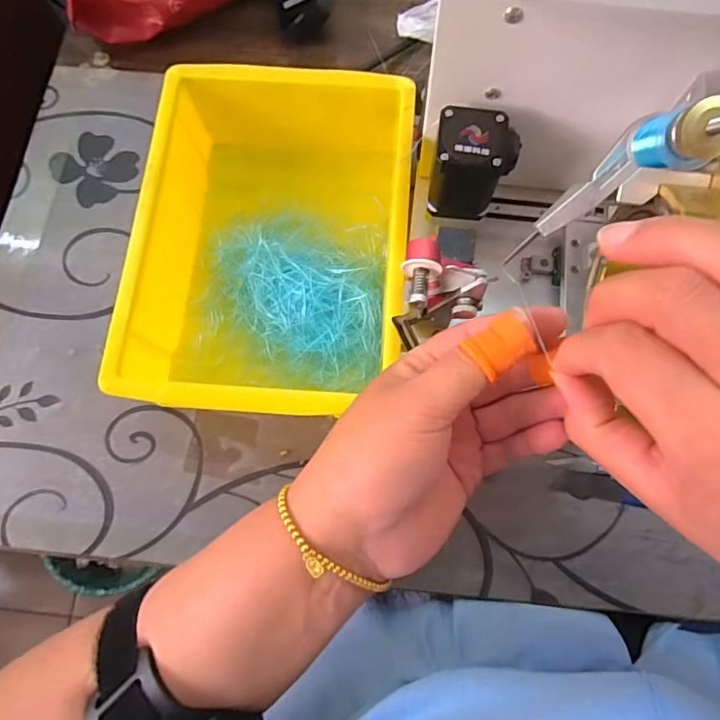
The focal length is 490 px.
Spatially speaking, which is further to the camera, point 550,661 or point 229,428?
point 229,428

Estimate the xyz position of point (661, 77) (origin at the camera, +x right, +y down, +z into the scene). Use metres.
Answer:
(0.180, -0.168, 0.285)

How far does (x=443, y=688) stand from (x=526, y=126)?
0.331 metres

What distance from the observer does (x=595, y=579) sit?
1.083 ft

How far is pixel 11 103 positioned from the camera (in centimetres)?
53.3

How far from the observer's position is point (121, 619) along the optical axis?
22.9 cm

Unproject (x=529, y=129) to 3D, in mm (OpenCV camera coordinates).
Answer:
(115, -155, 327)

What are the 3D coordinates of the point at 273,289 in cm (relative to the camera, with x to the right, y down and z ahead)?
(-6.0, -5.1, 35.2)

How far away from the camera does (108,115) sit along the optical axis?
0.442m

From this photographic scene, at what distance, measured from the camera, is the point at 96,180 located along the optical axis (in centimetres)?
42.3

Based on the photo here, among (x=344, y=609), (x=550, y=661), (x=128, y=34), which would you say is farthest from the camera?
(x=128, y=34)

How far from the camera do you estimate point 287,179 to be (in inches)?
16.12

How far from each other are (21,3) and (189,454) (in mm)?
523

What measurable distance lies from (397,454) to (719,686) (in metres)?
0.293

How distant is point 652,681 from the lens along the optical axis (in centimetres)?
22.8

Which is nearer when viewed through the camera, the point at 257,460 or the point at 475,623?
the point at 475,623

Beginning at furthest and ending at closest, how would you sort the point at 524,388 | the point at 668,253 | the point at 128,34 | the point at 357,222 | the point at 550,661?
the point at 128,34 > the point at 357,222 > the point at 550,661 > the point at 524,388 > the point at 668,253

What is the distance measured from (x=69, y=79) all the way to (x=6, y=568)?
1219mm

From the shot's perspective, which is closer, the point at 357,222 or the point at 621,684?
the point at 621,684

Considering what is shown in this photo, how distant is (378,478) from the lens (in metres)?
0.196

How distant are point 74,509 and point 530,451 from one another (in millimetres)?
312

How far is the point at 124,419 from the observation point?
14.58 inches

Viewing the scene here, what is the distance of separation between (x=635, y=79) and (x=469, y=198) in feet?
0.386
